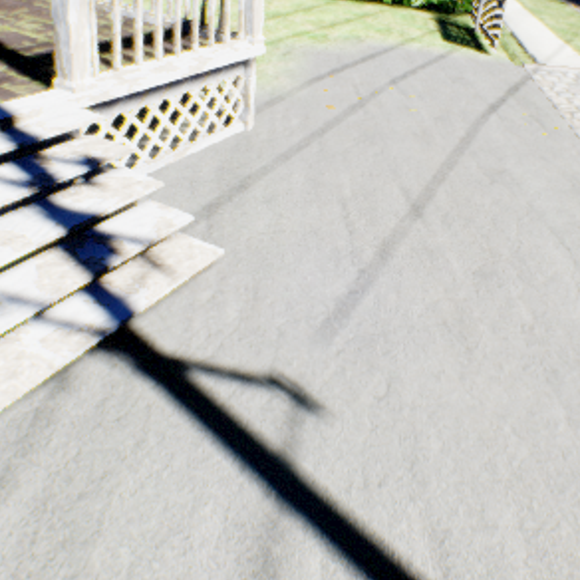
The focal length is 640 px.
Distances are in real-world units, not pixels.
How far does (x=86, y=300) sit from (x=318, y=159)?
11.3 ft

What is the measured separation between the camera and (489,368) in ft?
14.7

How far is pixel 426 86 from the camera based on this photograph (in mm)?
9909

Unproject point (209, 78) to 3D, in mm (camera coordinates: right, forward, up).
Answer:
(-866, 6824, 2335)

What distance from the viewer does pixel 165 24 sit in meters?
7.64

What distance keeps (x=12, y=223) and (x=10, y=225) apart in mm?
26

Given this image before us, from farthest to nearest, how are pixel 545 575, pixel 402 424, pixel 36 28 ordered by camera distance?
pixel 36 28
pixel 402 424
pixel 545 575

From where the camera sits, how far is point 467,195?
6.68 m

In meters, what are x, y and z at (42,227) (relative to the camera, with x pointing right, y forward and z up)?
(-1.62, 4.53, 0.47)

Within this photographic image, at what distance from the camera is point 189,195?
626cm

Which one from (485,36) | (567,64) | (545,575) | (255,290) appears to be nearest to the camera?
(545,575)

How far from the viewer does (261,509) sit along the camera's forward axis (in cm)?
357

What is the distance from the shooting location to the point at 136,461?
3789 millimetres

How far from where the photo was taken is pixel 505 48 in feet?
41.4

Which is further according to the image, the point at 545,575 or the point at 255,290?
the point at 255,290

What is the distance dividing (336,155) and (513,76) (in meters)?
5.65

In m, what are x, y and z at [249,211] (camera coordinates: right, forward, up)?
(-0.36, 6.08, 0.78)

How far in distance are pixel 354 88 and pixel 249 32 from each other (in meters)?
2.87

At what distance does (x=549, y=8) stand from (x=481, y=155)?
43.4 feet

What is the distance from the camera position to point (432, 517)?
355 cm

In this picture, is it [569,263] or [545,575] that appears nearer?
[545,575]

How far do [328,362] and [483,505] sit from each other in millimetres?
1349

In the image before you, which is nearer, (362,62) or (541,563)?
(541,563)
